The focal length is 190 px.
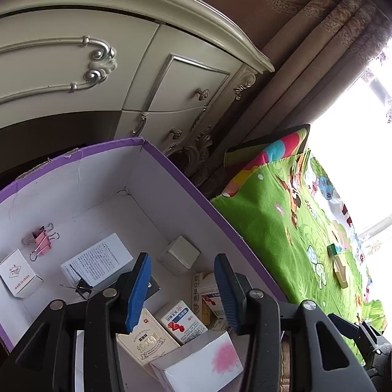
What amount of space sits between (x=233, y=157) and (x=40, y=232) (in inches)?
19.31

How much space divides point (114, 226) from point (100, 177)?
0.079 metres

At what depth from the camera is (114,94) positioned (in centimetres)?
21.9

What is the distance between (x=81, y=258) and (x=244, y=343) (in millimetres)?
244

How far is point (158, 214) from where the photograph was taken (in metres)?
0.277

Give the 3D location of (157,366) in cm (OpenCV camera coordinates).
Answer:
(-3.5, 16.8, 12.4)

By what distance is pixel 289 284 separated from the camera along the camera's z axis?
0.202 metres

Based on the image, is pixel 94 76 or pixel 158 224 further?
pixel 158 224

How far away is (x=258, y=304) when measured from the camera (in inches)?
2.58

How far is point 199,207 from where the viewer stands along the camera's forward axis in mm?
224

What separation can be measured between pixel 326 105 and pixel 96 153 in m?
0.567

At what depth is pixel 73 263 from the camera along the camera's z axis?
0.543 ft

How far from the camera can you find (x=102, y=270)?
18.1 centimetres

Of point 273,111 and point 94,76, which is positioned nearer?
point 94,76

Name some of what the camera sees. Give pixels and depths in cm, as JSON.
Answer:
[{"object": "purple box", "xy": [43, 168], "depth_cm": 13.1}]

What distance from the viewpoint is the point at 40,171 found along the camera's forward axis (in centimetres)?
13.0

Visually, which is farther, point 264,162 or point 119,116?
point 264,162

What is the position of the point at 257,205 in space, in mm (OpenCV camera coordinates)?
(81, 12, 237)
